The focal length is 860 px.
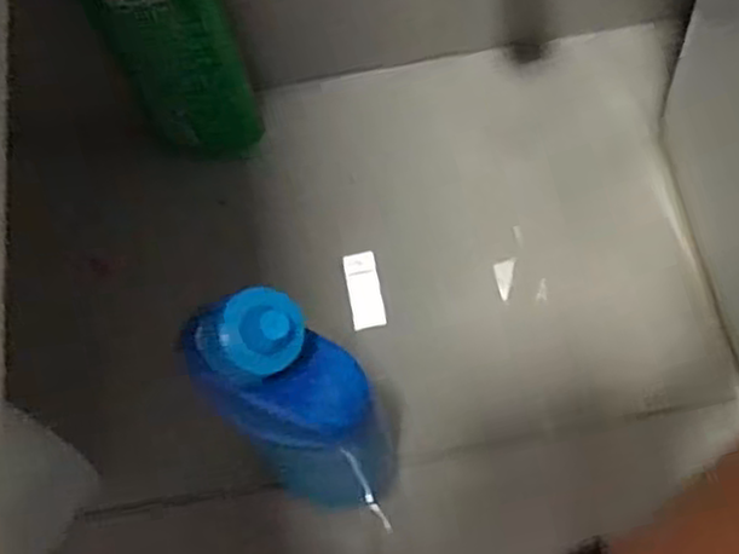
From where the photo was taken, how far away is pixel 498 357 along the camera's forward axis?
0.57 m

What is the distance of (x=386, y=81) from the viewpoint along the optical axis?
1.962ft

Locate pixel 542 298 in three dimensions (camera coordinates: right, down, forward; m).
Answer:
(0.116, 0.014, 0.575)

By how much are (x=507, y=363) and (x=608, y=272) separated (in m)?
0.09

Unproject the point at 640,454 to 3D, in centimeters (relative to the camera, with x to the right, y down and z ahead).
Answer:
(17.6, 11.5, 55.6)

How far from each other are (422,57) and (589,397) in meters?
0.26

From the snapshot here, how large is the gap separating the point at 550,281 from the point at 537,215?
0.04 meters

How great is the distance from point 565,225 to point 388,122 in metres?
0.14

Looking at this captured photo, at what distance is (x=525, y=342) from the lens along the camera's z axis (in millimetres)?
574

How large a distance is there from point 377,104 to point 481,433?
0.769ft

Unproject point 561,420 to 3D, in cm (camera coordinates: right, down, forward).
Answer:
(12.7, 9.4, 56.6)

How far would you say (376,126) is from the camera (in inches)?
23.52

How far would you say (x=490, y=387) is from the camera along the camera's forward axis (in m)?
0.57

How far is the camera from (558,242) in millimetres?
576

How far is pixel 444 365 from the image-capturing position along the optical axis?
57.5 cm

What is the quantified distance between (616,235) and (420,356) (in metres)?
0.15

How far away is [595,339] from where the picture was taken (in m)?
0.57

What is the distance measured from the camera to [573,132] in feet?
1.89

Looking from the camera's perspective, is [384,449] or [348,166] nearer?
[384,449]
